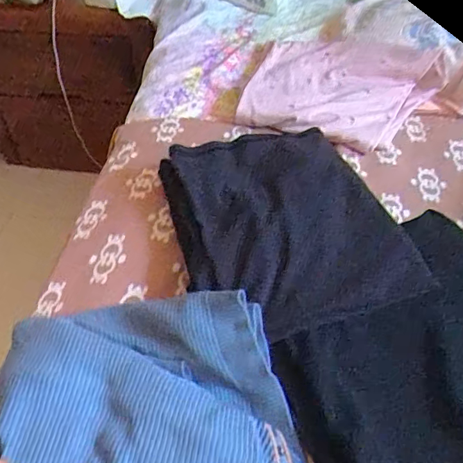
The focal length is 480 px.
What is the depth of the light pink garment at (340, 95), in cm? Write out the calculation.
Edge pixels: (251, 76), (427, 100)
Actual size ≈ 30.4 cm
Size in the image = √((427 − 251)² + (100 − 76)²) = 178 px
Distance = focal length × actual size ÷ size in the image = 480 × 30.4 ÷ 178 = 82.0 cm
